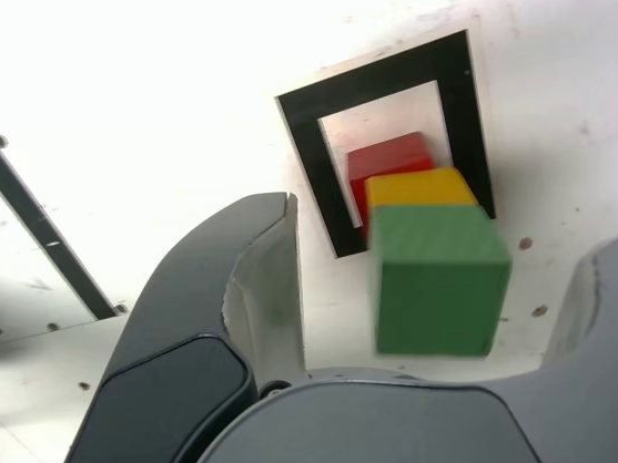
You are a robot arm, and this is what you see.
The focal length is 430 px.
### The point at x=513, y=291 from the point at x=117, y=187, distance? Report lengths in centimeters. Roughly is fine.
Approx. 26 centimeters.

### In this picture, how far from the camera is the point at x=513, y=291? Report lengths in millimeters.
Approx. 281 millimeters.

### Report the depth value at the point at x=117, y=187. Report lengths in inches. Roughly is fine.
Approx. 10 inches.

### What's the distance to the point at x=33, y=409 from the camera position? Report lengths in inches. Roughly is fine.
Approx. 15 inches.

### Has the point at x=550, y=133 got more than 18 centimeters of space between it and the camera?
Yes.

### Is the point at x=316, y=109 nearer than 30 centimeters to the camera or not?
Yes.

